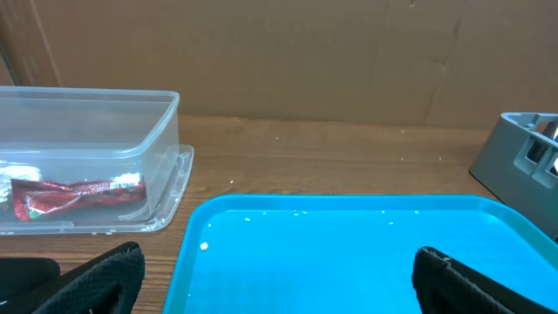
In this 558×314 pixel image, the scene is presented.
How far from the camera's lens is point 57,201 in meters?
0.31

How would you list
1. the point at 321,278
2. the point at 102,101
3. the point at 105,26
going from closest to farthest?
the point at 321,278 < the point at 102,101 < the point at 105,26

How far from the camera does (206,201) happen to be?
0.34 meters

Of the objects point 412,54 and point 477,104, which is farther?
point 477,104

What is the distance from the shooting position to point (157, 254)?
29.4 centimetres

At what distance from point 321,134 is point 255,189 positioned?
219mm

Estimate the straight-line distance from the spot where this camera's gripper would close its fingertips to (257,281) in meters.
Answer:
0.19

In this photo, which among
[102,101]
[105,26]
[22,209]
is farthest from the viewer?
[105,26]

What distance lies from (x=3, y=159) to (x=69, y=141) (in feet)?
0.66

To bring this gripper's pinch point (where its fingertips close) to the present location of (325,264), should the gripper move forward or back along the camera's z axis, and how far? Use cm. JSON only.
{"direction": "forward", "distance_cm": 19.5}

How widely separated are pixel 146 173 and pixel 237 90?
32.7 centimetres

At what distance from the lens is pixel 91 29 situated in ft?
1.71

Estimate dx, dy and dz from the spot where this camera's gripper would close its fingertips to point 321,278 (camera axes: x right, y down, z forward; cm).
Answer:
(4.1, 8.4, 18.1)

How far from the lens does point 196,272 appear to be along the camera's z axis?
273 millimetres

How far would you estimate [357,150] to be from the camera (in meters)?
0.51

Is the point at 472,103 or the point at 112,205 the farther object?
the point at 472,103

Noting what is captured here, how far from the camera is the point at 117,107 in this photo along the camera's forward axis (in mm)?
406

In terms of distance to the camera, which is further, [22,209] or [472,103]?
[472,103]

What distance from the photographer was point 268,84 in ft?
1.89

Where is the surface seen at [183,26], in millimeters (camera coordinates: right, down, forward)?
(-179, -243, 519)

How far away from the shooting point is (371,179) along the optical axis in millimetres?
436

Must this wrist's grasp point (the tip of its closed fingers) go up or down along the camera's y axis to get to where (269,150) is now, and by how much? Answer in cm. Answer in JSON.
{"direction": "up", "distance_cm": 4.7}

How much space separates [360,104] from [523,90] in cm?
34.4

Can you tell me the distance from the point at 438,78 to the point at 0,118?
74.7cm

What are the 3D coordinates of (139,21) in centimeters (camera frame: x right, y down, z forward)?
(-26.0, -25.2, 51.6)

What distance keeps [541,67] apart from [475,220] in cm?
43.5

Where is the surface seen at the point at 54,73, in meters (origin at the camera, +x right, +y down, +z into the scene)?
(-0.455, -0.170, 0.564)
